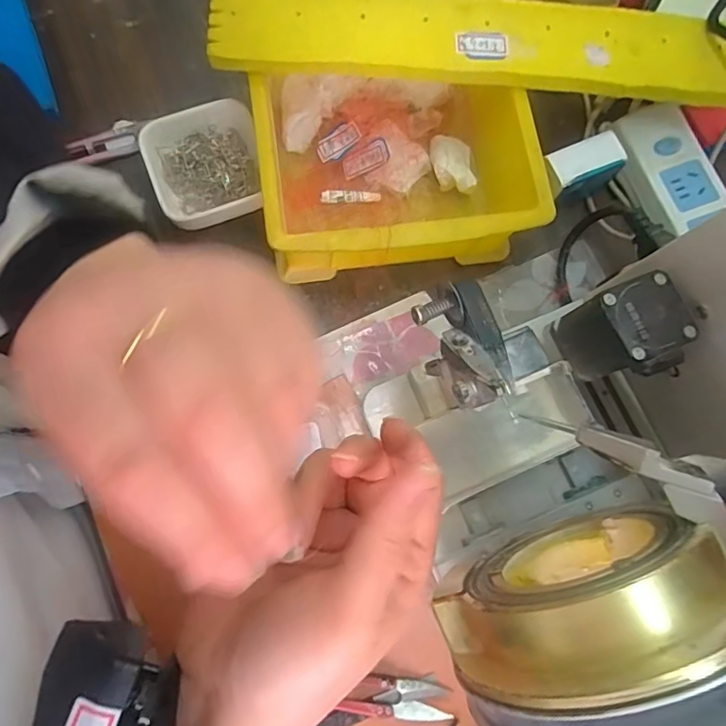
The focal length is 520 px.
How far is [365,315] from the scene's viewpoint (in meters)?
0.377

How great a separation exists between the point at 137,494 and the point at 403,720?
29.2 cm

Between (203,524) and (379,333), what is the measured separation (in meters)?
0.264

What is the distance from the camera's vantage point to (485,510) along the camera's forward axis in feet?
1.096

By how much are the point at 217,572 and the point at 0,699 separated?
0.443ft

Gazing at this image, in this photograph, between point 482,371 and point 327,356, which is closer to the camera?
point 482,371

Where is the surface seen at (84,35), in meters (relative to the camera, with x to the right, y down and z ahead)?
(-0.232, -0.273, 0.411)

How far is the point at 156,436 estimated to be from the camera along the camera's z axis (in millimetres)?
112

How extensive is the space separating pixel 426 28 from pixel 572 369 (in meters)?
0.240

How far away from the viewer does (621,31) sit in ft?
1.135

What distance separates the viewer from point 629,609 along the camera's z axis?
16.4 centimetres

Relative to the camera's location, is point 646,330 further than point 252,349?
Yes

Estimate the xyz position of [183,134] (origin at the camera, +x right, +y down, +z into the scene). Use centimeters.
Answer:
(-13.4, -17.0, 37.4)

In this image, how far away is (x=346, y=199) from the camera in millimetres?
380

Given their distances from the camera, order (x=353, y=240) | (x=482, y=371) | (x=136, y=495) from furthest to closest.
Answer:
(x=353, y=240)
(x=482, y=371)
(x=136, y=495)

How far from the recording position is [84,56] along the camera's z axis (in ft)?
1.347

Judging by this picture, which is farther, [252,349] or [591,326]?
[591,326]

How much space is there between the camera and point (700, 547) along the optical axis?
17.3cm

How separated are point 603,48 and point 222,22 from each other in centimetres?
24.7

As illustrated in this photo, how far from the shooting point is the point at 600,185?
390 mm

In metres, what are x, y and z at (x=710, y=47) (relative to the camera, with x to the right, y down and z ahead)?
(0.230, -0.210, 0.353)

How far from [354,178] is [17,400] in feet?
0.896

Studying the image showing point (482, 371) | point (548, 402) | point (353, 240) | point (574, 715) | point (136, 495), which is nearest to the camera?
point (136, 495)
